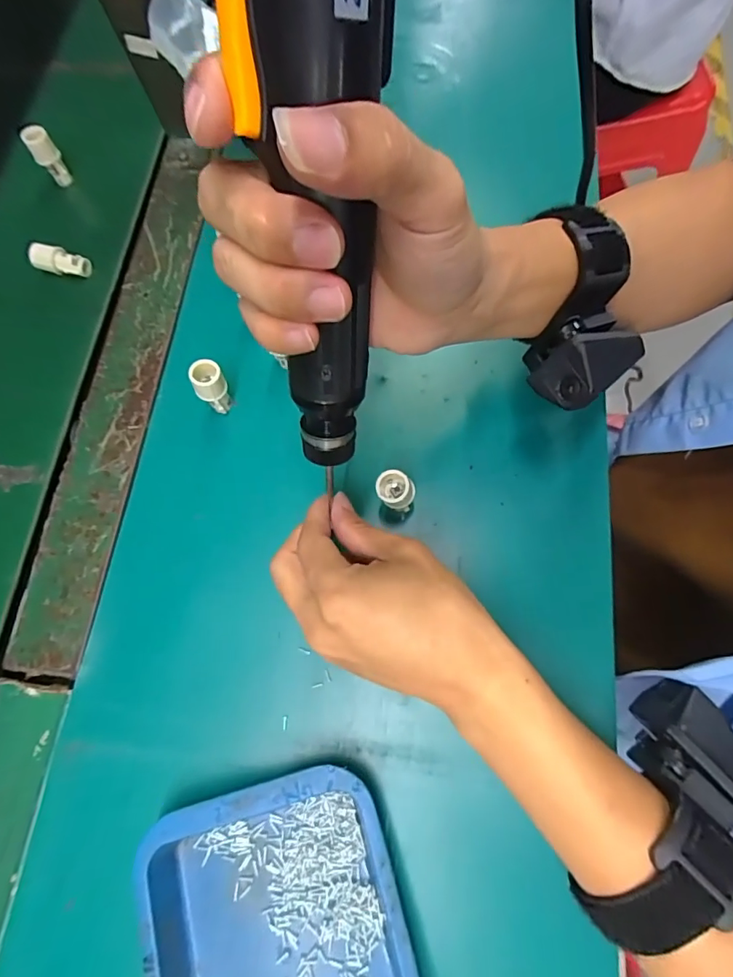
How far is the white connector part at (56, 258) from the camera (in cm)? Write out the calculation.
Endpoints: (27, 252), (92, 271)
Actual size ≈ 5.4 cm
Size in the image = sqrt((92 - 27)^2 + (271 - 252)^2) = 68 px
Focal length ≈ 480 px
Distance from the camera = focal length * actual size / size in the image = 480 * 5.4 / 68 = 38.1 cm
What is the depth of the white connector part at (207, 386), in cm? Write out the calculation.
Endpoints: (198, 359), (223, 414)
Actual size ≈ 3.9 cm
Size in the image = sqrt((223 - 198)^2 + (414 - 359)^2) = 60 px
Distance from the camera = focal length * actual size / size in the image = 480 * 3.9 / 60 = 31.2 cm
